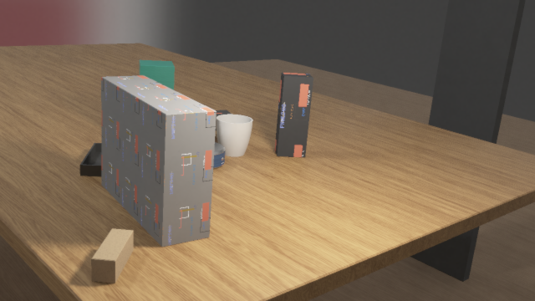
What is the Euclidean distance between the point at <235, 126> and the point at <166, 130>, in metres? 0.423
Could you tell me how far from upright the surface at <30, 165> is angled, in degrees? 90
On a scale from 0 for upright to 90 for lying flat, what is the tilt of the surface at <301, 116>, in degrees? 0
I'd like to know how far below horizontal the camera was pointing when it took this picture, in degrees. 17
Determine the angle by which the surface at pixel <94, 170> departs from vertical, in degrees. 0
